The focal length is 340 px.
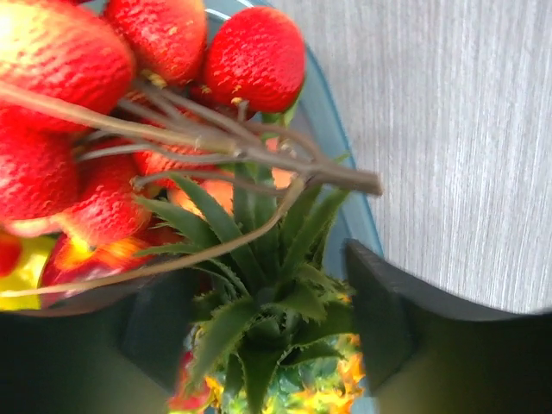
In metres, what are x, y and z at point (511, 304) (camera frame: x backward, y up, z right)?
(-0.302, -0.088, 0.212)

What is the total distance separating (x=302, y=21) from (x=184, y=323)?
18.9 cm

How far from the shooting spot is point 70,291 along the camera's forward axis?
0.493ft

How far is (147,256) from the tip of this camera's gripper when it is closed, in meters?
0.055

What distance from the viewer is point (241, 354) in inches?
5.28

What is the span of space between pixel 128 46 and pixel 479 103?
9.40 inches

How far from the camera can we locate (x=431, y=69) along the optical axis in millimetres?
231

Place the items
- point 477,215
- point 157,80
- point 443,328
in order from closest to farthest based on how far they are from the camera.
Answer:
point 443,328 → point 157,80 → point 477,215

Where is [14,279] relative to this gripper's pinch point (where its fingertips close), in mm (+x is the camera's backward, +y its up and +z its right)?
(-27, -20, -136)

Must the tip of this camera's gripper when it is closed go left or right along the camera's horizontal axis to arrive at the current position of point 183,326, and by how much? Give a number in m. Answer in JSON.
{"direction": "left", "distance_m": 0.031}

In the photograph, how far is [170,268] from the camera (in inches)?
4.27

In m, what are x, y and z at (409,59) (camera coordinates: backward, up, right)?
(-0.227, 0.100, 0.089)

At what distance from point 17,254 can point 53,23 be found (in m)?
0.140

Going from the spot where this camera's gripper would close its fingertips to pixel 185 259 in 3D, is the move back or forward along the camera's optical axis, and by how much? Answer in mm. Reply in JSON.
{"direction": "back", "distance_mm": 31}

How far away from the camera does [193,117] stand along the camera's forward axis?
115 mm

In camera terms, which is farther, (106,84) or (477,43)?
(477,43)

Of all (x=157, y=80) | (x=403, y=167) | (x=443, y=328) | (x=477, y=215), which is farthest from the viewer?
(x=477, y=215)

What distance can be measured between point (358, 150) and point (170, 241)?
147mm

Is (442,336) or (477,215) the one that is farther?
(477,215)

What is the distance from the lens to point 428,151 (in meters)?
0.248

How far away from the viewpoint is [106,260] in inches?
5.91

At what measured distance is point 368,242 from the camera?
0.261 m

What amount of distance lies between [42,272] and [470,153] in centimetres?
28.3

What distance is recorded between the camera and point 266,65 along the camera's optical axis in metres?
0.118

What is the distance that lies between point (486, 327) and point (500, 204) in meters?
0.269

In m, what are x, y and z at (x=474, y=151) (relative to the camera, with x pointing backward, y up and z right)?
(-0.254, 0.042, 0.149)

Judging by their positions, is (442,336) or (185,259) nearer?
(442,336)
